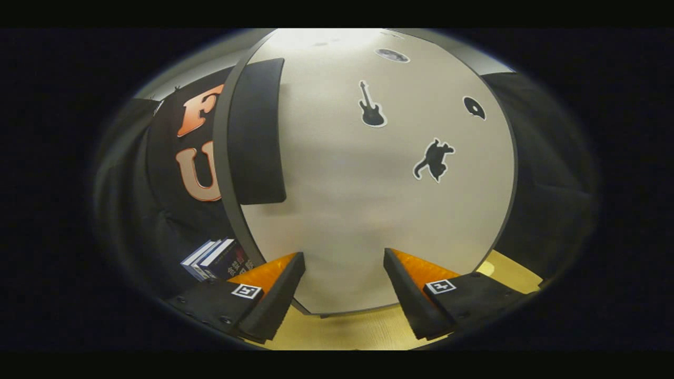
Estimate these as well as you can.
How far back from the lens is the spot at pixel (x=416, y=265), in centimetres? The spot at pixel (x=416, y=265) sits about 11.7 centimetres away.
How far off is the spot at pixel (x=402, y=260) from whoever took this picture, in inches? Roughly 5.2 inches.
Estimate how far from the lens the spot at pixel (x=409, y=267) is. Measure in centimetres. Around 11.7 centimetres.
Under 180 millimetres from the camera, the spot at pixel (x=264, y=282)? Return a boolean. true
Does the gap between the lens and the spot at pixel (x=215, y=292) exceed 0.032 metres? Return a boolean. true
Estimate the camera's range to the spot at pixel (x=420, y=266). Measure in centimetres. Approximately 11.4 centimetres.
